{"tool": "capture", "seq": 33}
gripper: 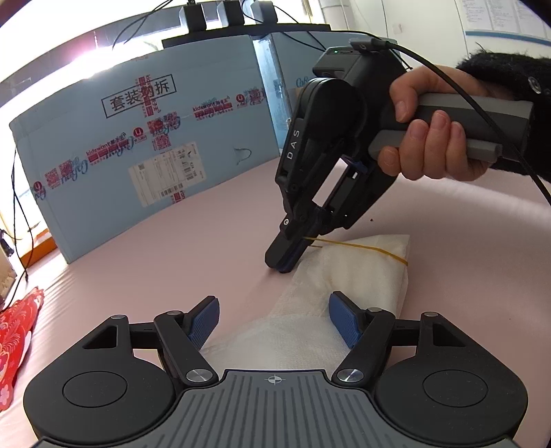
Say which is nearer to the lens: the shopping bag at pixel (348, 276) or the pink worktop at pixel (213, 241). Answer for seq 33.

shopping bag

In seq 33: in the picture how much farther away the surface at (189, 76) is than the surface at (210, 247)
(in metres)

0.092

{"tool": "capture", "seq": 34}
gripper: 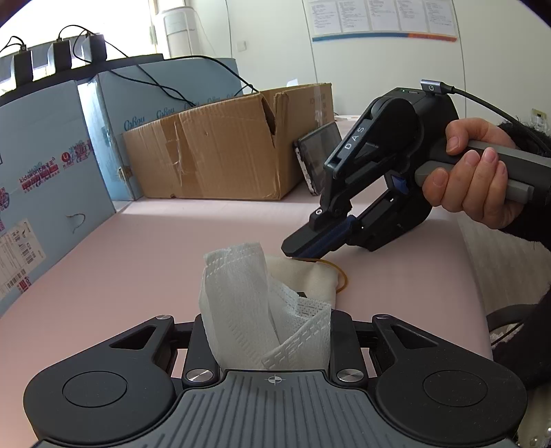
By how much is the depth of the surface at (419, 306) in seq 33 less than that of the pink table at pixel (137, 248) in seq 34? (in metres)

0.152

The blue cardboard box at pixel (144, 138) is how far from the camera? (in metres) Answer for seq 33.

0.362

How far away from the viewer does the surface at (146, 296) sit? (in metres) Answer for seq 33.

0.222

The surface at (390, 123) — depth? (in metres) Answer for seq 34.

0.156

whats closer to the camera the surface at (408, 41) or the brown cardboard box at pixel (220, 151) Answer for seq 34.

brown cardboard box at pixel (220, 151)

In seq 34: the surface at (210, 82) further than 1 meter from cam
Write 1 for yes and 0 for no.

0

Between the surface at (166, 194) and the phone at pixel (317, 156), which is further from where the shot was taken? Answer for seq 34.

surface at (166, 194)

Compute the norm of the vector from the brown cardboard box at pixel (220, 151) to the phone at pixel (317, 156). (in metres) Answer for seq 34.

0.129

